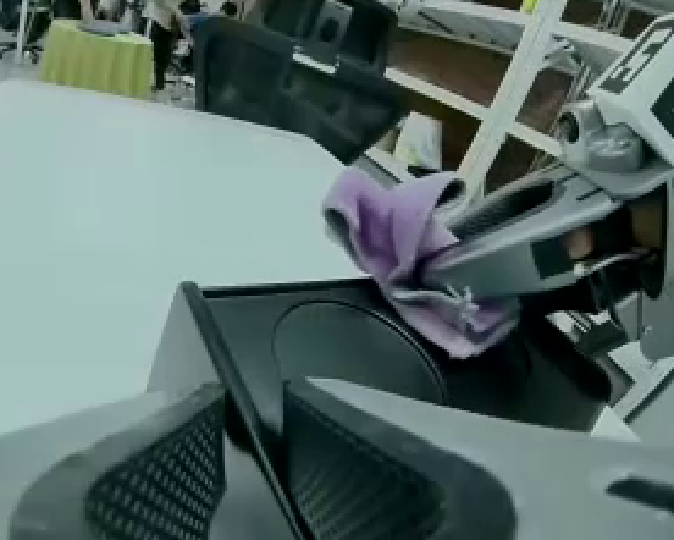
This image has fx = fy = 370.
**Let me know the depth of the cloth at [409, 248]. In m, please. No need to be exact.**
0.19 metres

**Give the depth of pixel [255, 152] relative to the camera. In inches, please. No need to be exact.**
22 inches

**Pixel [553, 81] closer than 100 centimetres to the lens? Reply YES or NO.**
NO

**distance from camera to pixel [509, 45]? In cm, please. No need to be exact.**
186 centimetres

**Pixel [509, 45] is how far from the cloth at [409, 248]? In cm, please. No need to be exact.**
230 centimetres

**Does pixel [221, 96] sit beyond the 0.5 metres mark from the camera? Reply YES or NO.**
YES

